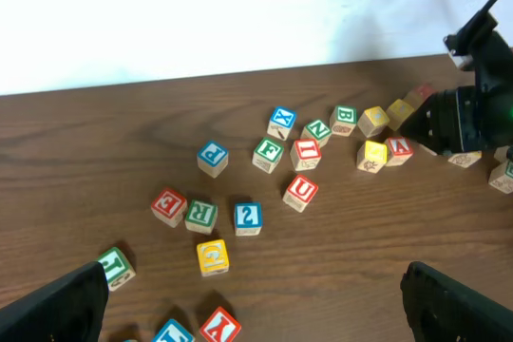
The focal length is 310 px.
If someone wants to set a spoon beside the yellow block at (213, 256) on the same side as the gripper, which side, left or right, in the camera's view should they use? Right.
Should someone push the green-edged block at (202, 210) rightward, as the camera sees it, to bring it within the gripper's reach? Yes.
